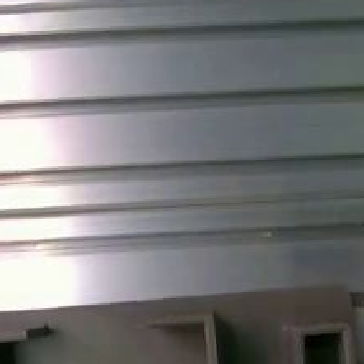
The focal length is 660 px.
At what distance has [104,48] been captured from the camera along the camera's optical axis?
15.39 inches

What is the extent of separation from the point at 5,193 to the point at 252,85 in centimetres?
15.4

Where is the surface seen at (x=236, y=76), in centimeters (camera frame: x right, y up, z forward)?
(3.2, 6.0, 38.6)

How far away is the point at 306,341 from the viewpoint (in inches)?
13.47

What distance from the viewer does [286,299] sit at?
0.357 m

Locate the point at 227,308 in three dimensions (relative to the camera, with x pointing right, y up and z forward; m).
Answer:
(0.026, -0.071, 0.358)

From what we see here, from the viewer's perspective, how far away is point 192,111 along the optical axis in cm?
38.3

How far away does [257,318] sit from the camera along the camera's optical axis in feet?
1.168

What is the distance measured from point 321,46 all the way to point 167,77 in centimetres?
9.1

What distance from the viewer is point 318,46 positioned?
0.388 metres

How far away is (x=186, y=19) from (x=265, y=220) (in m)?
0.125

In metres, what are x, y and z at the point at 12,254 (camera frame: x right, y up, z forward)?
(-0.096, -0.041, 0.373)

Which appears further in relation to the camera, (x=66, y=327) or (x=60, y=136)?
(x=60, y=136)

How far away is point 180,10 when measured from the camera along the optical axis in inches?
15.48

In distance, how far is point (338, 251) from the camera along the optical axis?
0.367 m

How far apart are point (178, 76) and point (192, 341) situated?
0.151m

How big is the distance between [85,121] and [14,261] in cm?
8.9

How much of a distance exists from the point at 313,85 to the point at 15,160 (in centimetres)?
17.6

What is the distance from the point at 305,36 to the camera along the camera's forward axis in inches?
15.30
